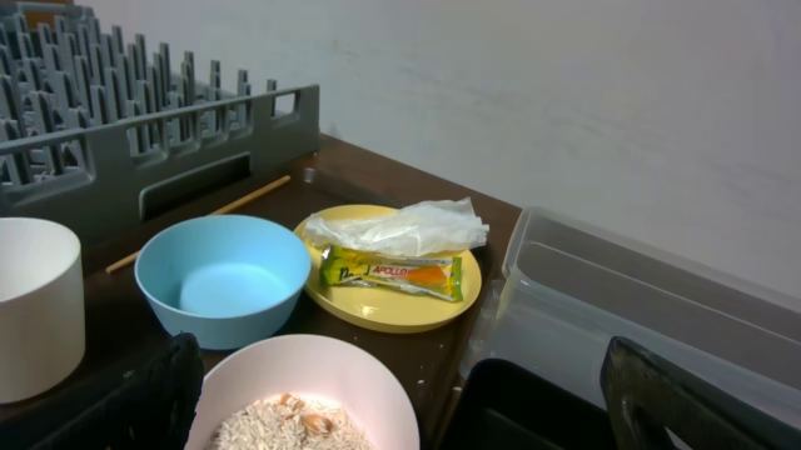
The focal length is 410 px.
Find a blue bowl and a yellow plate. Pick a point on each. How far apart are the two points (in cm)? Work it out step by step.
Blue bowl: pixel (223, 266), depth ≈ 34.5 cm
Yellow plate: pixel (384, 310), depth ≈ 34.9 cm
Difference across the image ≈ 14.2 cm
Depth difference = 34.9 - 34.5 = 0.4 cm
Straight-line distance = √(difference across the image² + depth difference²) = √(14.2² + 0.4²) = 14.2 cm
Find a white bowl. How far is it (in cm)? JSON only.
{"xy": [302, 364], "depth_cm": 24.5}
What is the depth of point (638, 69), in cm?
48.3
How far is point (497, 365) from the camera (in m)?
0.279
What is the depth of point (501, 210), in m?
0.584
